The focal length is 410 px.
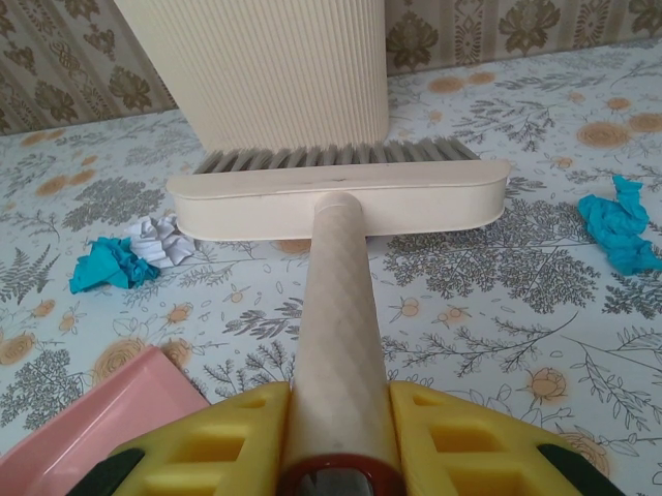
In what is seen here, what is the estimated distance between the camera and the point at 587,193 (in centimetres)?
31.6

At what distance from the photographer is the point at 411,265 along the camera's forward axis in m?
0.305

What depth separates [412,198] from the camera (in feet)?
0.558

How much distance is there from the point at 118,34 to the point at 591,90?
1.955 feet

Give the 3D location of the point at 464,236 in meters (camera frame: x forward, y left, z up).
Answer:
(0.313, -0.101, 0.009)

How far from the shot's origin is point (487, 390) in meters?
0.232

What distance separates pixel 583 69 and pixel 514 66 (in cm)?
7.2

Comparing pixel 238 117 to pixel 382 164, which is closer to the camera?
pixel 382 164

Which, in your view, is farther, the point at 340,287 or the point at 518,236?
the point at 518,236

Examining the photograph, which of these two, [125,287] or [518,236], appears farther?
[125,287]

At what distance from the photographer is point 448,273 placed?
0.293 m

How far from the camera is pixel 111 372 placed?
29.5cm

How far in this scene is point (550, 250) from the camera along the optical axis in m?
0.287

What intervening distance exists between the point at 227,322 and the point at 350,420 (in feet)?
0.801

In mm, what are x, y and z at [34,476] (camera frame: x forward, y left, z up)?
(246, 184, -141)

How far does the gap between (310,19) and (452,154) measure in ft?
0.559

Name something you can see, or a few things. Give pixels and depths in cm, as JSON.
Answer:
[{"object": "brush", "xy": [341, 196], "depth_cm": 16.7}]

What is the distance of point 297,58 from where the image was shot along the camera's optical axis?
0.318m
